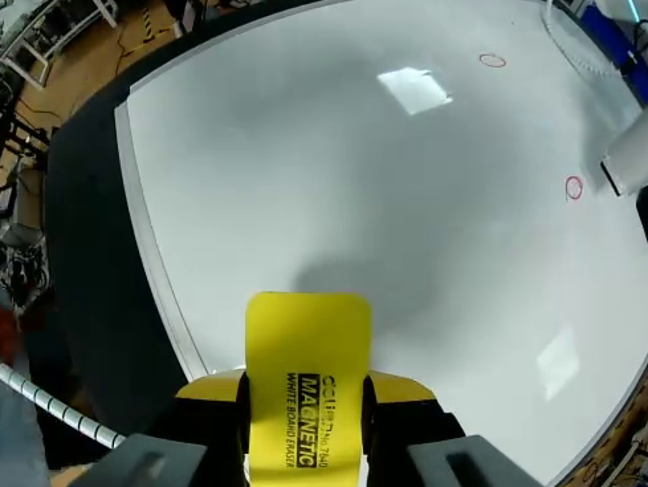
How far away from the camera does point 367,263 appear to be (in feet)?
0.57

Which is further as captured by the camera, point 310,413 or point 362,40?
point 362,40

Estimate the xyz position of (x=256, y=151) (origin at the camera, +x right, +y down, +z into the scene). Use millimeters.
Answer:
(-49, -67, 193)

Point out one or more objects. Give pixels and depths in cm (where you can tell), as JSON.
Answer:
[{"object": "eraser", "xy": [308, 340], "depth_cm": 9.4}, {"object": "probe", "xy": [644, 147]}]

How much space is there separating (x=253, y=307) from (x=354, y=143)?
14.3cm

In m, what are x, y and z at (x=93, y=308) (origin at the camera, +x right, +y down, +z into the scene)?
(-0.194, 0.053, 0.172)

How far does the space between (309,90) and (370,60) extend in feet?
0.22

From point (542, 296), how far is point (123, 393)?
34.0 centimetres

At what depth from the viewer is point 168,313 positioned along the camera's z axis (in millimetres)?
170

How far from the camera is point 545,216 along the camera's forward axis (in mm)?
178

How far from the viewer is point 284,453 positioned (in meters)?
0.08

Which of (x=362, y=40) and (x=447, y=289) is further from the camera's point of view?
(x=362, y=40)

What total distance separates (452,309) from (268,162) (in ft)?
0.53

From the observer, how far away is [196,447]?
0.05m

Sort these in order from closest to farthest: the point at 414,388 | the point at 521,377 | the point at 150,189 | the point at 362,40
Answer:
the point at 414,388 → the point at 521,377 → the point at 150,189 → the point at 362,40

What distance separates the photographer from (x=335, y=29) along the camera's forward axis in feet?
0.73

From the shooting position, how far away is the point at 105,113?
215 millimetres

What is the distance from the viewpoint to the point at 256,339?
0.09 meters
